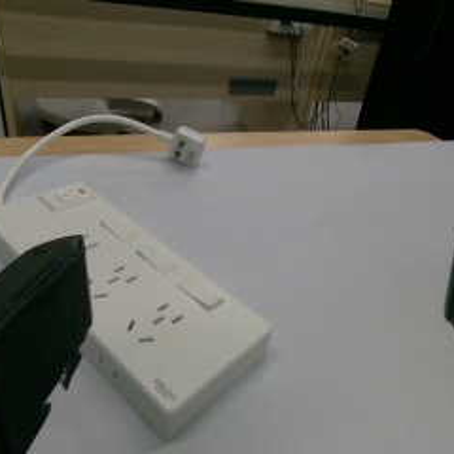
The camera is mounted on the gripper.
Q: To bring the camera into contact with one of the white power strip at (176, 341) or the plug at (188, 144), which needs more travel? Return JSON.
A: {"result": "the plug"}
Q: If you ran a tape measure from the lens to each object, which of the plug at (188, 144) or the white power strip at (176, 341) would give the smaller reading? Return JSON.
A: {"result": "the white power strip"}
